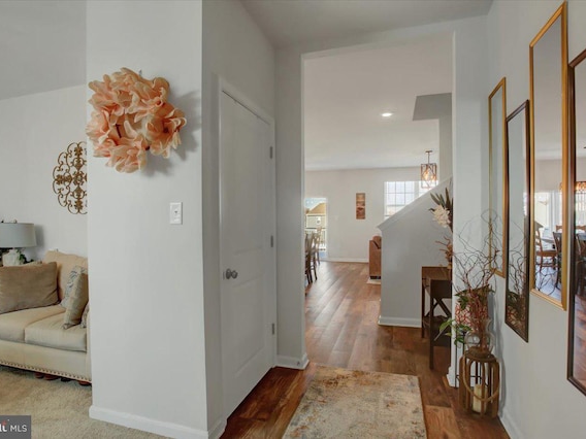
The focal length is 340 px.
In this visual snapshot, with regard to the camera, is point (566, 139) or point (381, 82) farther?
point (381, 82)

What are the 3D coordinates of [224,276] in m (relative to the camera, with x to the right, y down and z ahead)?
(-0.41, 0.34, 2.04)

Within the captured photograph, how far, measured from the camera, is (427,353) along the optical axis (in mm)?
3170

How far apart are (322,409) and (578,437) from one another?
1340 millimetres

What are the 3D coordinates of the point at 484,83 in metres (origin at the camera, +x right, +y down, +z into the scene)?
(1.34, -0.95, 2.41)

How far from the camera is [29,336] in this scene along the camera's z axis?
8.56ft

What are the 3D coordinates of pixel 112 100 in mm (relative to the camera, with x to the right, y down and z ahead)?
(-953, -630, 1803)

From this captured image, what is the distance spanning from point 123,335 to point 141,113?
128 centimetres

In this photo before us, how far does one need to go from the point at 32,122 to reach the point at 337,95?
3.47 meters

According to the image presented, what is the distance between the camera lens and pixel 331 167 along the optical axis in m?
9.56

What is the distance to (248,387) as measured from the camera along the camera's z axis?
235 cm

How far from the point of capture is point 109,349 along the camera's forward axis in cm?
207

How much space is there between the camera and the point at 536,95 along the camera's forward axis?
1.58 metres

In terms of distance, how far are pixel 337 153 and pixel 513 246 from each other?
19.0 feet

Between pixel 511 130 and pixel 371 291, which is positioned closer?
pixel 511 130

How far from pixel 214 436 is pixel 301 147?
2076mm

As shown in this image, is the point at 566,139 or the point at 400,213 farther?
the point at 400,213

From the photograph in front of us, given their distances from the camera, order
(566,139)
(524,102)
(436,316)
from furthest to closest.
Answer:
(436,316) > (524,102) > (566,139)

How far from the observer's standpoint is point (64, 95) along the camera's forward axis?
366 centimetres

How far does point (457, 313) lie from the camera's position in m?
2.37

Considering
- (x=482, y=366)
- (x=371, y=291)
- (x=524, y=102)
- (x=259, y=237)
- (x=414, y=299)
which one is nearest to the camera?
(x=524, y=102)

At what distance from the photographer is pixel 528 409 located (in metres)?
1.71

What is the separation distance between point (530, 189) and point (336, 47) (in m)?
1.81
